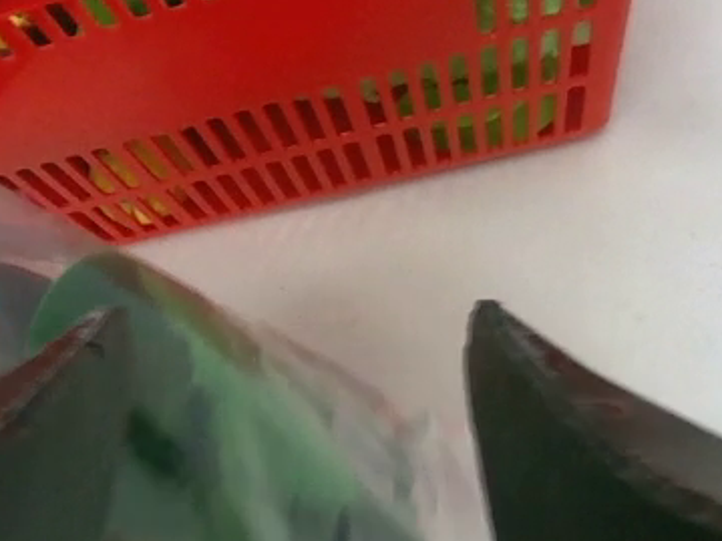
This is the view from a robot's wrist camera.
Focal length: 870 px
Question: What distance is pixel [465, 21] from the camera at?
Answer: About 384 mm

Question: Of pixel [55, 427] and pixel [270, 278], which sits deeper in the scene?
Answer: Pixel [270, 278]

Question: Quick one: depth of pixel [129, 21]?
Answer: About 353 mm

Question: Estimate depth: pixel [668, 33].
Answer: About 520 mm

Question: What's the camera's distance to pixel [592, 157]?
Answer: About 490 mm

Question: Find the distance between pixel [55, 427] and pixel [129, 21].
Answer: About 285 mm

